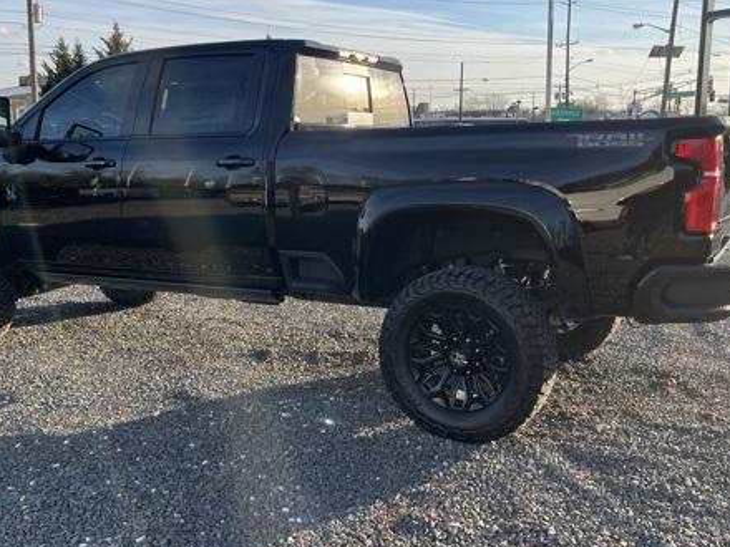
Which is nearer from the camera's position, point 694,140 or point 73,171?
point 694,140

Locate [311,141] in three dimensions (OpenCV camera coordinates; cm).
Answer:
(-29, -70, 422)

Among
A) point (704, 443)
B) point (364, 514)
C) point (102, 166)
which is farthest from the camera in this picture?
point (102, 166)

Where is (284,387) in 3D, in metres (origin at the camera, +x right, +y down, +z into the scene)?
(-0.48, 0.68, 4.76)

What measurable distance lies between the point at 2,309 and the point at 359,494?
10.5 ft

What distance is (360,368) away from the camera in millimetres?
5161

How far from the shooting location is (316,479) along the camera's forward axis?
3538 mm

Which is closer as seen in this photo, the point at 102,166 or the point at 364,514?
the point at 364,514

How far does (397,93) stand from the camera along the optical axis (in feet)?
19.1

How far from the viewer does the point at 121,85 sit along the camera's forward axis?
4.92m

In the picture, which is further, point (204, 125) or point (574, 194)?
point (204, 125)

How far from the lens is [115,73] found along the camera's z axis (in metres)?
4.95

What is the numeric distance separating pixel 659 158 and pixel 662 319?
732 mm

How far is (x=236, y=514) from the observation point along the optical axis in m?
3.21

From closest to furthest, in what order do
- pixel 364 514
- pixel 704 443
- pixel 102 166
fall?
pixel 364 514 < pixel 704 443 < pixel 102 166

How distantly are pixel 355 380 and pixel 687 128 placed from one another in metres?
2.41

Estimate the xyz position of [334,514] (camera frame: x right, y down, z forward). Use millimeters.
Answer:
(-124, 967, 3228)

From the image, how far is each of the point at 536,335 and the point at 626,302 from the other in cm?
44

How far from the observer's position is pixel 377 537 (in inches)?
120

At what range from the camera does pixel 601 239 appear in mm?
3676

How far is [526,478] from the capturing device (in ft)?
11.8

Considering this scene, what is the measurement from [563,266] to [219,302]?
4061mm

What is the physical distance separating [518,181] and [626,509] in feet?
4.87
